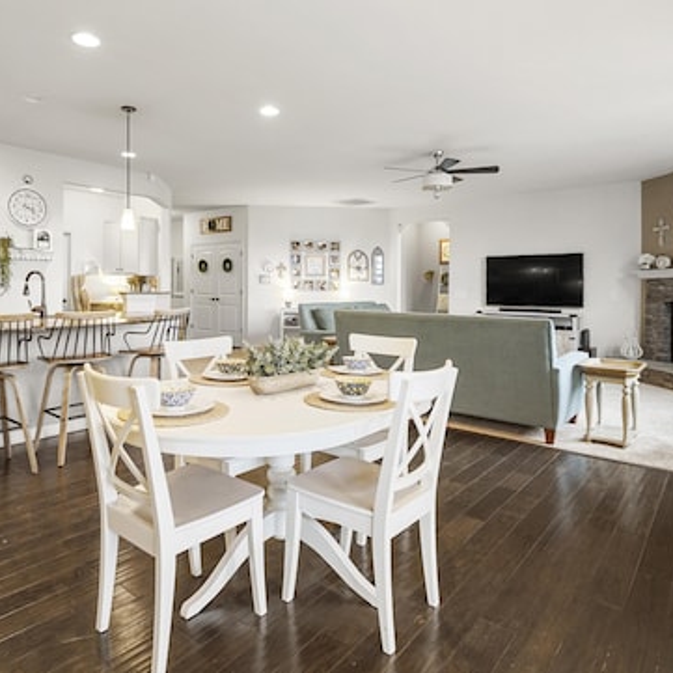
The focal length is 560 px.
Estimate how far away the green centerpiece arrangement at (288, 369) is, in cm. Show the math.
Edges: (245, 371), (333, 353)
Actual span: about 36.0 cm
Apparent span = sqrt((333 - 245)^2 + (371 - 353)^2) = 90 px
Distance from the camera = focal length * actual span / apparent span = 560 * 36.0 / 90 = 224.0 cm
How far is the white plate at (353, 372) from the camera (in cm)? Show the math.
Edges: (326, 371), (386, 371)
Actual span: about 27.6 cm
Apparent span = 386 - 326 = 60 px
Distance from the camera = focal length * actual span / apparent span = 560 * 27.6 / 60 = 257.6 cm
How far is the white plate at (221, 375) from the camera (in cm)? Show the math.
Edges: (203, 373), (247, 378)
Actual span: about 19.5 cm
Apparent span = sqrt((247 - 203)^2 + (378 - 373)^2) = 44 px
Distance from the camera = focal length * actual span / apparent span = 560 * 19.5 / 44 = 248.2 cm
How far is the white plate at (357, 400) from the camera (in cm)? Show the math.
Edges: (317, 395), (388, 398)
Actual span: about 26.4 cm
Apparent span = sqrt((388 - 317)^2 + (398 - 395)^2) = 71 px
Distance from the camera = focal length * actual span / apparent span = 560 * 26.4 / 71 = 208.2 cm
